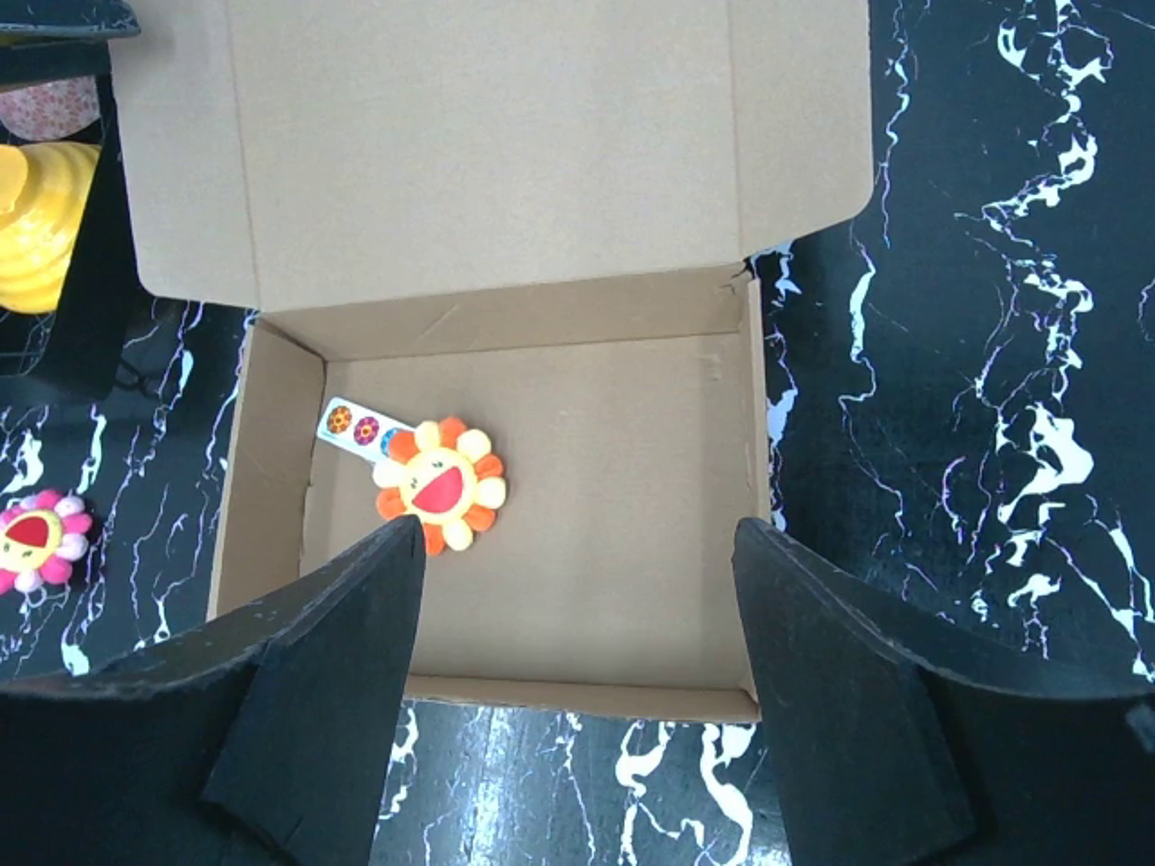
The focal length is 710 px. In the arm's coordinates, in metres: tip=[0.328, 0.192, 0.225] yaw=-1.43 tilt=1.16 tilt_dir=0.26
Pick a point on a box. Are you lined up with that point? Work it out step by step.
Box: pixel (488, 211)
Going straight down, the gripper lands at: (695, 592)
Error right in the image ≈ -0.082 m
Error up in the image ≈ 0.177 m
Image right, in the arm's axes = (cos(yaw), sin(yaw)) = (cos(-1.43), sin(-1.43)) = (0.140, -0.990)
Image up, in the arm's axes = (-sin(yaw), cos(yaw)) = (0.990, 0.140)
Move = error right · image right + error up · image up = -0.082 · (0.140, -0.990) + 0.177 · (0.990, 0.140) = (0.164, 0.106) m
Goal = tip + move = (0.328, 0.192) + (0.164, 0.106) = (0.492, 0.298) m
Length of the move = √(0.164² + 0.106²) = 0.195 m
Lined up (within 0.02 m)? 0.195 ≥ 0.02, so no
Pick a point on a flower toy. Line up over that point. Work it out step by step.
Flower toy: pixel (439, 477)
Going straight down, the gripper lands at: (695, 592)
Error right in the image ≈ -0.125 m
Error up in the image ≈ 0.059 m
Image right, in the arm's axes = (cos(yaw), sin(yaw)) = (cos(-1.43), sin(-1.43)) = (0.140, -0.990)
Image up, in the arm's axes = (-sin(yaw), cos(yaw)) = (0.990, 0.140)
Move = error right · image right + error up · image up = -0.125 · (0.140, -0.990) + 0.059 · (0.990, 0.140) = (0.041, 0.132) m
Goal = tip + move = (0.328, 0.192) + (0.041, 0.132) = (0.369, 0.324) m
Length of the move = √(0.041² + 0.132²) = 0.138 m
Already lined up (within 0.02 m)? 0.138 ≥ 0.02, so no
